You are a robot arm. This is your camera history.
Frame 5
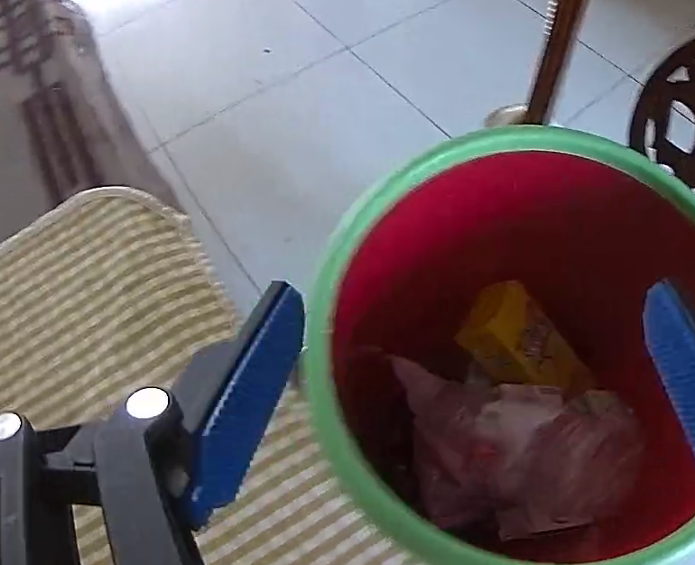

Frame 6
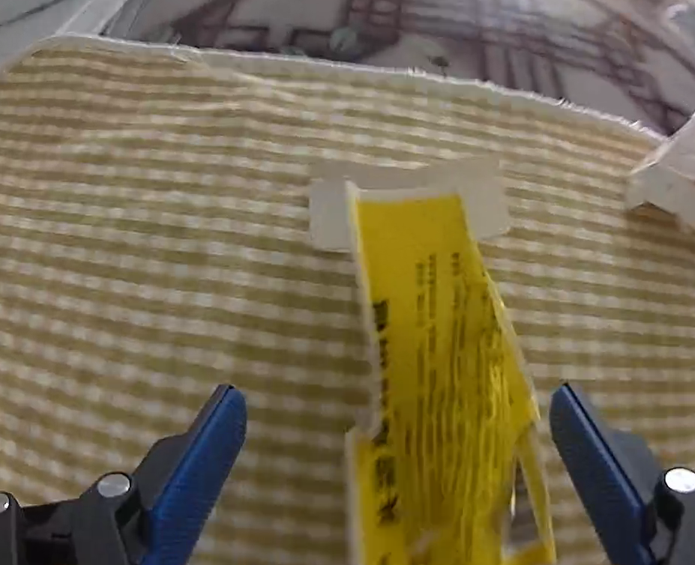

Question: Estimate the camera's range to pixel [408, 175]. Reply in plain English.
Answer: About 0.18 metres from the camera.

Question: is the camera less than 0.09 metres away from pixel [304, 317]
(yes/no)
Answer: no

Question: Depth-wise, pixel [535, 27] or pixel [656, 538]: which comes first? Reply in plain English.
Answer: Pixel [656, 538] is the nearer one.

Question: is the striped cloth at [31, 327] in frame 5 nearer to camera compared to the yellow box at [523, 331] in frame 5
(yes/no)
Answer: yes

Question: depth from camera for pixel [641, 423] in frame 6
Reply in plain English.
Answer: Estimated at 0.14 metres.

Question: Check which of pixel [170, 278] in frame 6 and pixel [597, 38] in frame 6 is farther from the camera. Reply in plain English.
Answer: I'd go with pixel [597, 38] in frame 6.

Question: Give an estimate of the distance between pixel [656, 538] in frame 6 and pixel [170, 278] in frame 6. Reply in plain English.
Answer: Somewhere around 0.16 metres.

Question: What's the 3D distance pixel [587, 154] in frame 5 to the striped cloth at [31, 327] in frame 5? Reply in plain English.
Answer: approx 0.36 metres

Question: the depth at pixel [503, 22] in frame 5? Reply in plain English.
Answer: It's roughly 1.50 metres from the lens.

